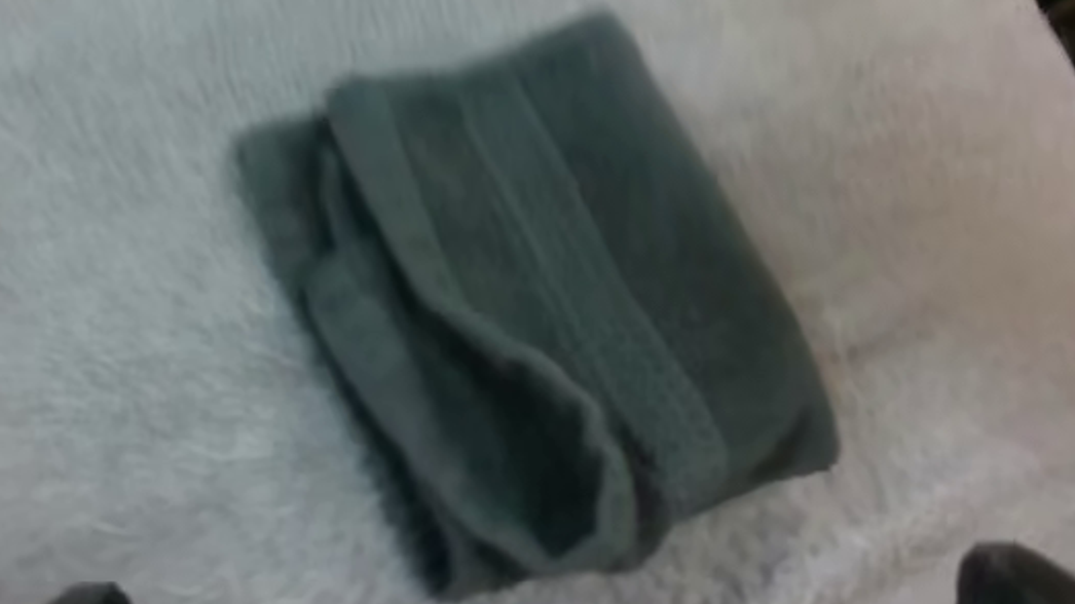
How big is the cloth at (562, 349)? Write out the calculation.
Physical span ≈ 15.8 cm
Opposite edges: (432, 74), (655, 546)
Apparent span = √((655 − 432)² + (546 − 74)²) = 522 px
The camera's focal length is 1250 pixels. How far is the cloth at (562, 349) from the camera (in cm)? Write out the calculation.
Distance = focal length × physical span / apparent span = 1250 × 15.8 / 522 = 37.8 cm
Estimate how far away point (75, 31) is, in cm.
33.7
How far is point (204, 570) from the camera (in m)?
0.298
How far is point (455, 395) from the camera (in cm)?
33.4
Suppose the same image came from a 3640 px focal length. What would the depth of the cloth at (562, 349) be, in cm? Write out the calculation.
Distance = focal length × physical span / apparent span = 3640 × 15.8 / 522 = 110.2 cm
